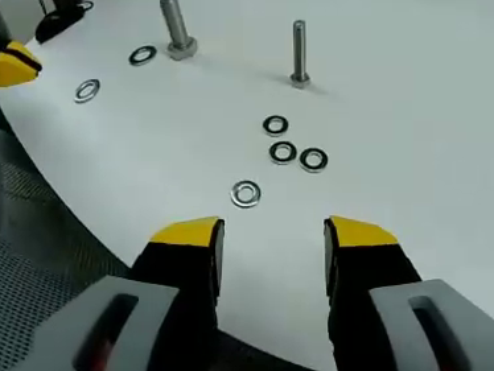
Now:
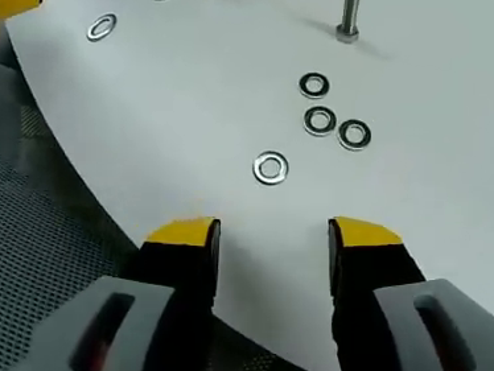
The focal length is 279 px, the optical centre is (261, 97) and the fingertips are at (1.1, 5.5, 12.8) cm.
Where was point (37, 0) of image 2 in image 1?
[34, 74]
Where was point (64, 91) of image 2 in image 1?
[55, 148]
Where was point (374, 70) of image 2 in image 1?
[328, 108]
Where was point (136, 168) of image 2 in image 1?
[126, 205]
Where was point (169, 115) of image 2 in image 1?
[153, 160]
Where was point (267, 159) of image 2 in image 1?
[242, 188]
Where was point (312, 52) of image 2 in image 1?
[271, 99]
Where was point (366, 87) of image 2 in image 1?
[323, 123]
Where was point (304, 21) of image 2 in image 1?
[262, 75]
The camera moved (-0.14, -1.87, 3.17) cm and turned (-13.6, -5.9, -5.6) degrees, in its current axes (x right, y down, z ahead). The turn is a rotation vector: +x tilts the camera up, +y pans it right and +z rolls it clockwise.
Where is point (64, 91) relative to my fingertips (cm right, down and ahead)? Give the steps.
Match in image 1: (55, 148)
Lens distortion: too large to triangulate
Depth by eye ≈ 20.5 cm
Right of the camera ≈ -17.8 cm
Down from the camera ≈ -0.5 cm
Offset = (right, down, depth) - fingertips = (-17.8, -0.5, 20.5) - (1.1, 5.5, 12.8) = (-18.9, -6.0, 7.7) cm
Is that point where the fingertips would close? no
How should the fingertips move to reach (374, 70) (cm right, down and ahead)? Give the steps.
Match in image 1: (328, 108)
Lens distortion: too large to triangulate
Depth by eye ≈ 17.8 cm
Right of the camera ≈ 7.7 cm
Down from the camera ≈ -1.8 cm
Offset = (right, down, depth) - fingertips = (7.7, -1.8, 17.8) - (1.1, 5.5, 12.8) = (6.6, -7.3, 5.0) cm
Is that point where the fingertips would close? no
